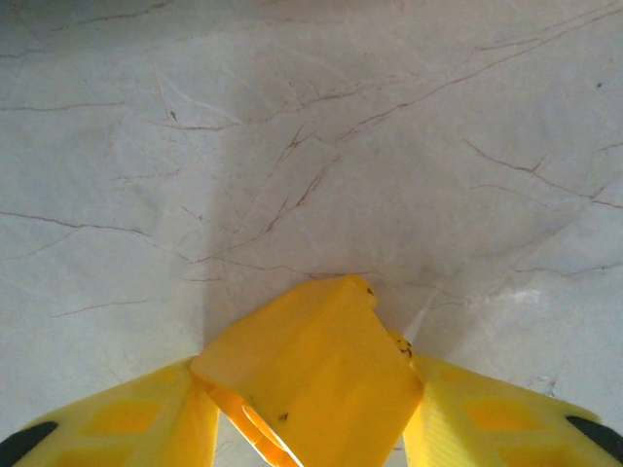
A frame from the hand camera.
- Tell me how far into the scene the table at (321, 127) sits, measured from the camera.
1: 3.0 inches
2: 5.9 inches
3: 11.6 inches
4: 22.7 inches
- 1
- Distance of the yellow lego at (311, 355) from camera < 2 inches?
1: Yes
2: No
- 2
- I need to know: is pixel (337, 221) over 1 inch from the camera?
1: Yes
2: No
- 1
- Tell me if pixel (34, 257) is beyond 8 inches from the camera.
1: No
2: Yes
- 1
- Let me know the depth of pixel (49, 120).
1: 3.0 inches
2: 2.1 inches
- 1
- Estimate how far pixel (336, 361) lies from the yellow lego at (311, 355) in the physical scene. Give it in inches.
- 0.2 inches
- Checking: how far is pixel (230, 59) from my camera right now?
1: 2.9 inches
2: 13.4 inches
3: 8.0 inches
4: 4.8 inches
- 1
